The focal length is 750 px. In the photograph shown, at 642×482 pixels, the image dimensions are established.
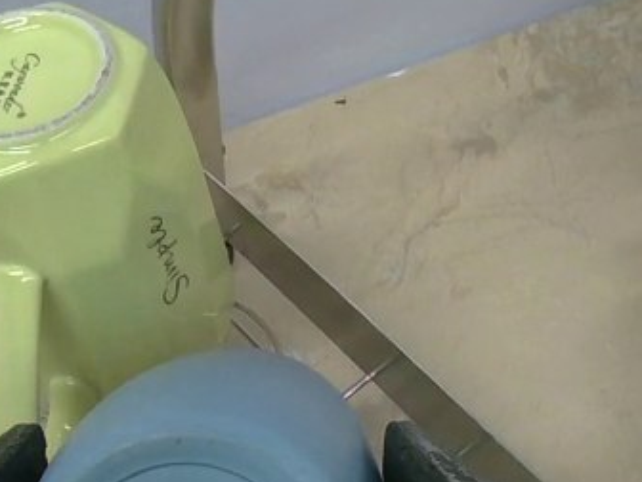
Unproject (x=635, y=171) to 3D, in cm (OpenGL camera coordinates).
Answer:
(15.7, 3.4, -39.1)

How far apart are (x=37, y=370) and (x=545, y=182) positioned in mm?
279

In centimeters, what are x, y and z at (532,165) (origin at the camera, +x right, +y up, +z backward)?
(10.6, 3.7, -39.1)

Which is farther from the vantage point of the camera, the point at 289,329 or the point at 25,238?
the point at 289,329

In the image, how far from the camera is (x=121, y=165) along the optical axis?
17.4 centimetres

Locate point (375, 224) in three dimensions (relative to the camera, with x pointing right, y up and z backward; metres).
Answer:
(0.025, 0.007, -0.363)

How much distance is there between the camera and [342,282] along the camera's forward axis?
13.44 inches

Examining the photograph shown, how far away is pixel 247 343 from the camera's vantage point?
32.0cm

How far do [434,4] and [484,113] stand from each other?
0.065 metres

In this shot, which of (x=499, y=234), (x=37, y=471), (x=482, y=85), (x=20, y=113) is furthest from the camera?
(x=482, y=85)

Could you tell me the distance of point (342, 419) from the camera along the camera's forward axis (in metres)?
0.128

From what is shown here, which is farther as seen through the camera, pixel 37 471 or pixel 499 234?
pixel 499 234

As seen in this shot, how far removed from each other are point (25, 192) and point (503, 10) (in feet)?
1.146

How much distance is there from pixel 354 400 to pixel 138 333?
114 mm

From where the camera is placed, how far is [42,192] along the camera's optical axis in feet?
0.551

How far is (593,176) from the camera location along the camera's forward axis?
387mm

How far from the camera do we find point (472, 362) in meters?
0.317

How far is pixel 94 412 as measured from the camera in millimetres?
114

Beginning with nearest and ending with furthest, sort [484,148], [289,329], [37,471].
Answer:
[37,471], [289,329], [484,148]

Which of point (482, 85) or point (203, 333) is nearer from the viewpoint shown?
point (203, 333)

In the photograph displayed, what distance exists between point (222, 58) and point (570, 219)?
0.610ft

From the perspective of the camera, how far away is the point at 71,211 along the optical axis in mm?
173

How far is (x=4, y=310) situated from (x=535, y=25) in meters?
0.380
